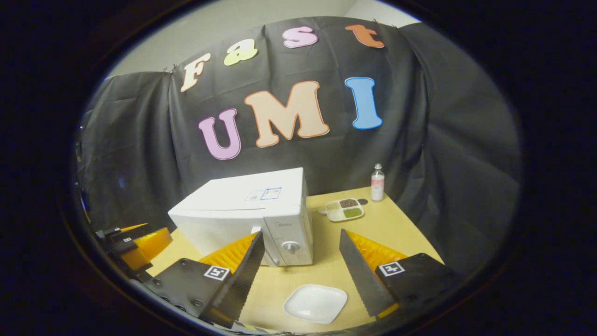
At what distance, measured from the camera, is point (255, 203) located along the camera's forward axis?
0.344 meters

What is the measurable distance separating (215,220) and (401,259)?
14.82 inches

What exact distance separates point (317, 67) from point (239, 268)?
814 millimetres

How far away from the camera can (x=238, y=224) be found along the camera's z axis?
1.009 feet

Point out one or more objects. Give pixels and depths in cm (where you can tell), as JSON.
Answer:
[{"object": "white square dish", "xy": [316, 303]}, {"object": "small bottle", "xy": [377, 183], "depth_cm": 57.9}, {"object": "microwave", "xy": [247, 219], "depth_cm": 29.9}]

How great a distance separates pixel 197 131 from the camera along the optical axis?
2.354 ft

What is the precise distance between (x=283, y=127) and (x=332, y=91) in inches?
12.13

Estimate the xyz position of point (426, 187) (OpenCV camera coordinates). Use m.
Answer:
(0.744, 0.106, 0.631)

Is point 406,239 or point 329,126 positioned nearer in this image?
point 406,239

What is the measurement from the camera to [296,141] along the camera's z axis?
2.306 ft

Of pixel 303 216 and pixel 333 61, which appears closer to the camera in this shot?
pixel 303 216

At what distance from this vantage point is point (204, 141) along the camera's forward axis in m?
0.740

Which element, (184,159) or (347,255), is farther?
(184,159)

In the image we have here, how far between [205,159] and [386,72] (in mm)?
1188

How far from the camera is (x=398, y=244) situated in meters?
0.351

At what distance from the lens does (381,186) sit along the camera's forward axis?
1.904 ft

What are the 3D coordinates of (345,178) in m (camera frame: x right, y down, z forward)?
(0.244, 0.042, 0.755)

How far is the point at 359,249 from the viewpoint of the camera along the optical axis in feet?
0.324
